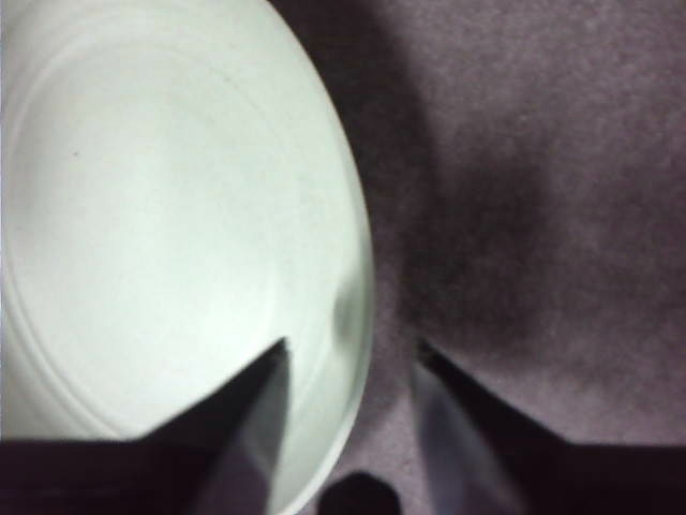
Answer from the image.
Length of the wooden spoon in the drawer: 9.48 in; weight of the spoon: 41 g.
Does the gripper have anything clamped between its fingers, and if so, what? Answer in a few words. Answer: Nothing clamped; fingers are open.
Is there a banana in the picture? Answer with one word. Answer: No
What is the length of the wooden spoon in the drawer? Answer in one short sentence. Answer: The wooden spoon is 9.48 in long.
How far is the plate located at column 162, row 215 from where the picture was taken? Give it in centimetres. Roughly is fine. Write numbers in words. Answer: seventeen centimetres
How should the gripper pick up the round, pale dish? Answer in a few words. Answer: Grip the rim gently.
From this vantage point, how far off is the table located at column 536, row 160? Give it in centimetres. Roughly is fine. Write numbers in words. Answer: twelve centimetres
